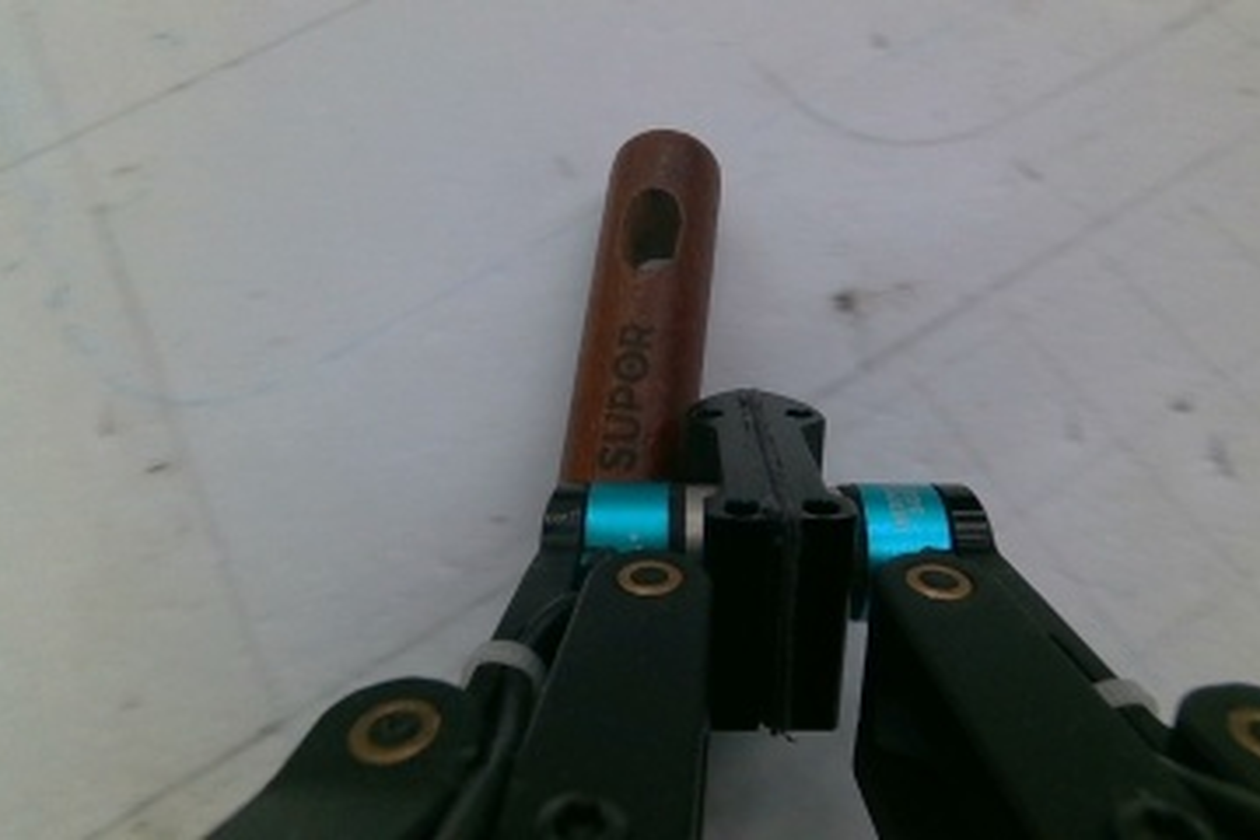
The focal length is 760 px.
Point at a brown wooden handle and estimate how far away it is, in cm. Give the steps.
Pixel: (649, 299)
Opposite edges: (591, 302), (705, 320)
Size in the image = √((705 - 591)² + (320 - 302)²) = 115 px
Physical size ≈ 1.5 cm
Depth = focal length × physical size / size in the image = 760 × 1.5 / 115 = 9.9 cm
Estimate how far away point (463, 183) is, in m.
0.143
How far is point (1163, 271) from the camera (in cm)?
12.5
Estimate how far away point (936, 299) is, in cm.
12.6
